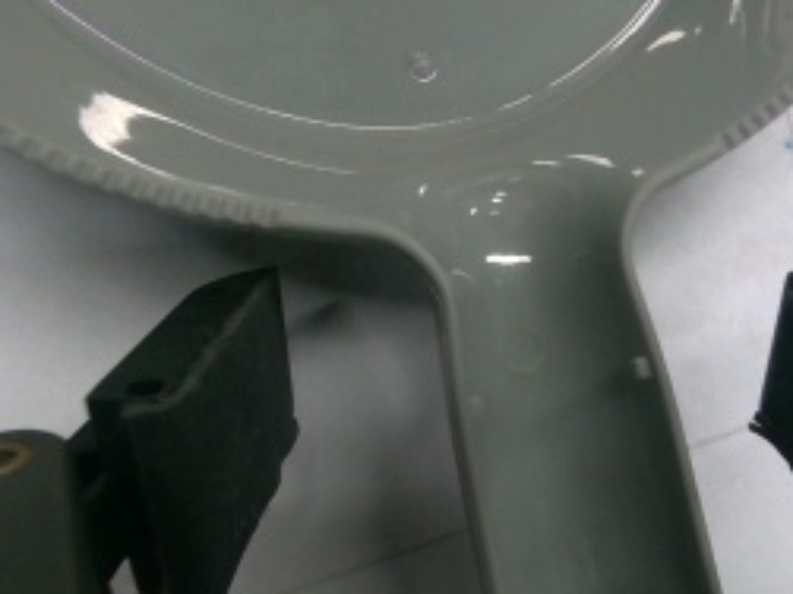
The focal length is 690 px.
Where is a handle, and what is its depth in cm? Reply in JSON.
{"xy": [567, 434], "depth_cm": 9.1}
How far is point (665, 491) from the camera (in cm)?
8.7
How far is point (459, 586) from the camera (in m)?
0.115
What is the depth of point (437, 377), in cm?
11.6
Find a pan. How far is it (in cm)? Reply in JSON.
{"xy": [466, 131], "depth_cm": 10.5}
